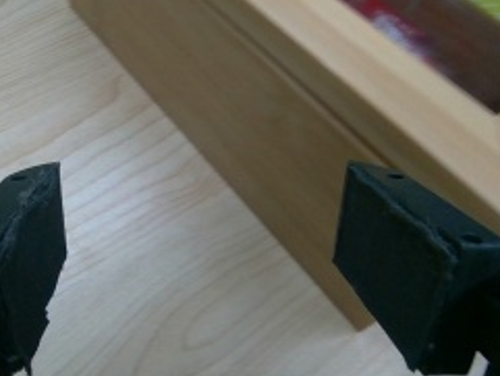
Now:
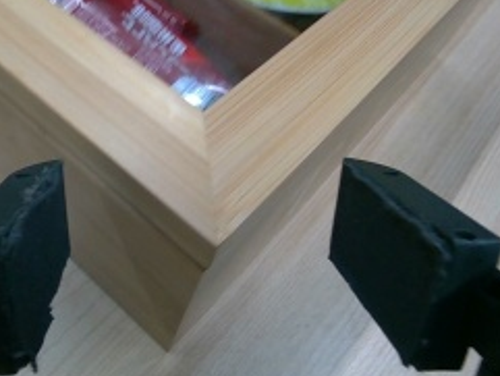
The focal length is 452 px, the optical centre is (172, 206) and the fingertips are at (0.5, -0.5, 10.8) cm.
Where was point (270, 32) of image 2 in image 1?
out of view
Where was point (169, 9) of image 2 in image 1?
[406, 22]
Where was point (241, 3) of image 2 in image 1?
[494, 22]
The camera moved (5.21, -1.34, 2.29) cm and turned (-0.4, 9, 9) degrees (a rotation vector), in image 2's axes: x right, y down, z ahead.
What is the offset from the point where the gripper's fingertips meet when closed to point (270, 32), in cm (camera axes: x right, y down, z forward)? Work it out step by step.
Match in image 1: out of view, so can't triangulate
Depth by eye ≈ 14.3 cm
Right of the camera = (x - centre x) · depth / focal length = (270 - 172) · 14.3 / 452 = 3.1 cm
Down from the camera = (y - centre y) · depth / focal length = (32 - 206) · 14.3 / 452 = -5.5 cm
Offset = (right, down, depth) - fingertips = (3.1, -5.5, 14.3) - (0.5, -0.5, 10.8) = (2.6, -5.0, 3.5) cm
Is that point where the fingertips would close? no
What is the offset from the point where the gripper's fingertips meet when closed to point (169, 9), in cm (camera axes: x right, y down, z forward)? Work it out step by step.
Match in image 1: (406, 22)
Lens distortion: small
Corrected for the turn = (406, 22) rotated by (0.4, -9, -9) degrees = (294, 2)
Parallax in x = 294 - 169 = 125 px
Pixels from centre = 294 - 172 = 122 px
Depth = (focal length · move right - pixels from centre · move ahead) / parallax = (452 · 5.21 - 122 · 2.29) / 125 = (2354.92 - 279.38) / 125 = 2075.54 / 125 = 16.6 cm
Right of the camera = (x - centre x) · depth / focal length = (169 - 172) · 16.6 / 452 = -0.1 cm
Down from the camera = (y - centre y) · depth / focal length = (9 - 206) · 16.6 / 452 = -7.2 cm
Offset = (right, down, depth) - fingertips = (-0.1, -7.2, 16.6) - (0.5, -0.5, 10.8) = (-0.6, -6.7, 5.8) cm
Is that point where the fingertips would close? no
